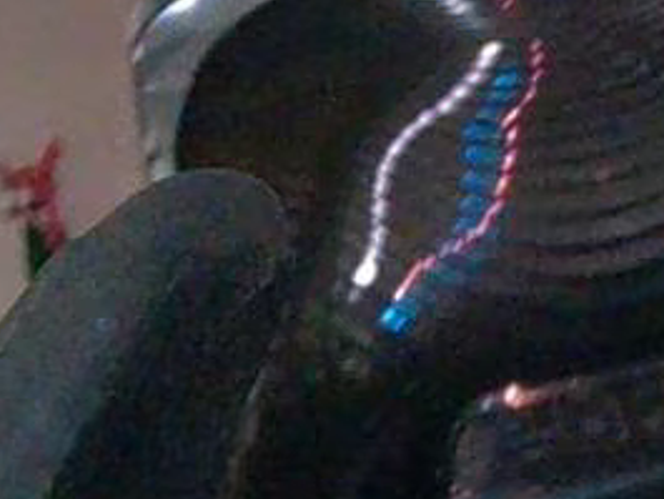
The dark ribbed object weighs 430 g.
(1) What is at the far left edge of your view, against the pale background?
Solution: A blurry red and green thing, like a flower
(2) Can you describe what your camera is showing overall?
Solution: I have a blurry, dim close-up of dark surfaces, with a ribbed area on the right and a smooth rounded shape on the left. Wavy streaks of white, blue and red run down the middle. A plain pale background and a blurry red and green thing show at the left edge.
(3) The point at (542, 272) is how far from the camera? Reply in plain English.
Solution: It's roughly 56.5 cm from the lens.
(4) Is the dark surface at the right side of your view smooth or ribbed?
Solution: Ribbed
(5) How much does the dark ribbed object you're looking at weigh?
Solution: 430 g
